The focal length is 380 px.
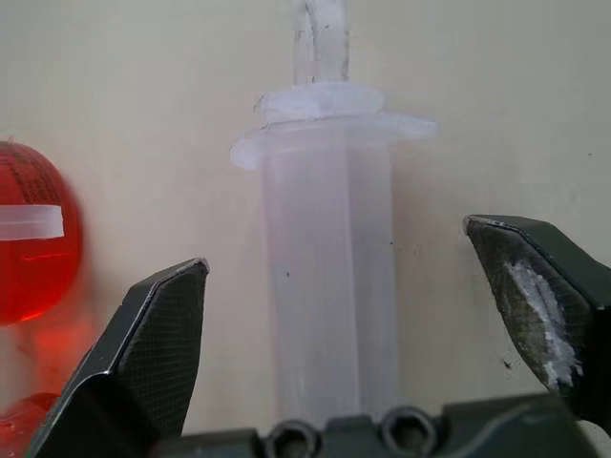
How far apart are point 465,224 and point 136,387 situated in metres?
0.085

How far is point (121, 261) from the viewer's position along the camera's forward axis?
0.142 metres

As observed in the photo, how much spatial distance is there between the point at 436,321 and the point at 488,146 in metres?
0.051

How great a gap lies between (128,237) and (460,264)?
0.378 feet

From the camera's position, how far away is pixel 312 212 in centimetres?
8.8

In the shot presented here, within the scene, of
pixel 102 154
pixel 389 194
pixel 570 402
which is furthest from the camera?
pixel 102 154

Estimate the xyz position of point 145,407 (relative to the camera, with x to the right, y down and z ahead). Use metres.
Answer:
(-0.027, 0.031, 0.065)

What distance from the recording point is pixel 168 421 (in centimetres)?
7.0

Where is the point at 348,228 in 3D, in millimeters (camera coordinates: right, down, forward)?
(11, 0, 87)

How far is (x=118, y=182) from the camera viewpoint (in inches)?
5.63

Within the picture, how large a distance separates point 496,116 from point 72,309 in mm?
167

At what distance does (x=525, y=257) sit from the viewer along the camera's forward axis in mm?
74

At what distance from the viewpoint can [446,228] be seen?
0.346 feet

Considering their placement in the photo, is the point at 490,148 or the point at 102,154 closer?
the point at 490,148

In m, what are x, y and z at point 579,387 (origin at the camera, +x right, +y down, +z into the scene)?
(0.047, 0.027, 0.062)

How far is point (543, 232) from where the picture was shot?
74 mm

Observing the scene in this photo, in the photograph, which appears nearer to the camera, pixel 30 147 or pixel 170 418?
pixel 170 418

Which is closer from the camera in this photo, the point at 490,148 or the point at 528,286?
the point at 528,286

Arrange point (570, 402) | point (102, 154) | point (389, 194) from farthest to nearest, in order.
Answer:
point (102, 154), point (389, 194), point (570, 402)

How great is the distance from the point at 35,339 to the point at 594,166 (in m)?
0.208

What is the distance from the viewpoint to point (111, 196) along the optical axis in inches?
5.65

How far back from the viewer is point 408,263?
105 mm
